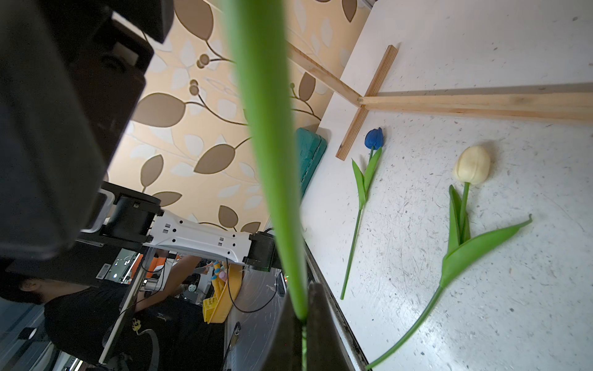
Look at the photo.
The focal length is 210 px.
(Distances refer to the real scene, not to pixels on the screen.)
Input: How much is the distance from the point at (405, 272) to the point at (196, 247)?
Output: 41.4 centimetres
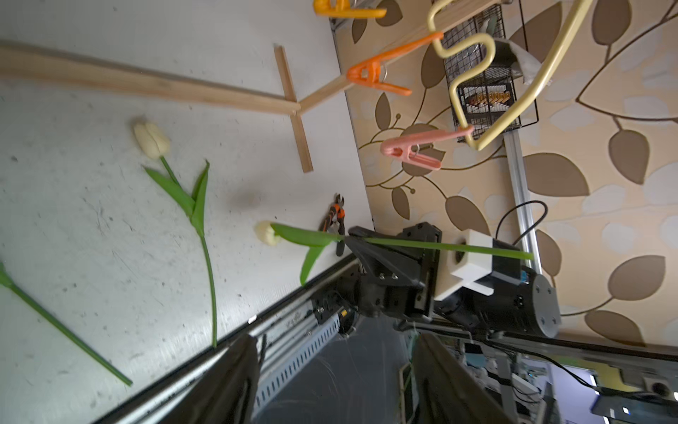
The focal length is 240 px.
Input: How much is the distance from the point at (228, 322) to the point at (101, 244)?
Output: 20.1 centimetres
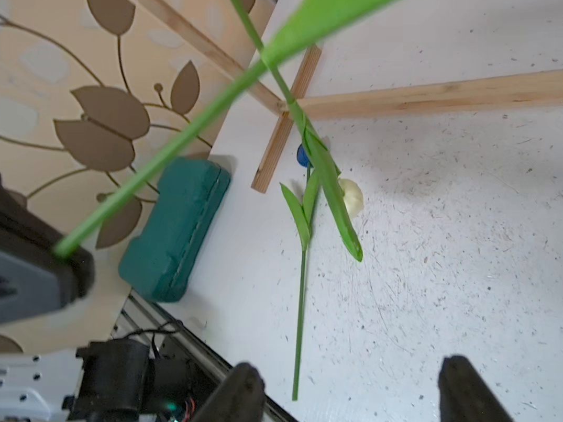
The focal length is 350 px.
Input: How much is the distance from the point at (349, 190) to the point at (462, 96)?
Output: 17.6 centimetres
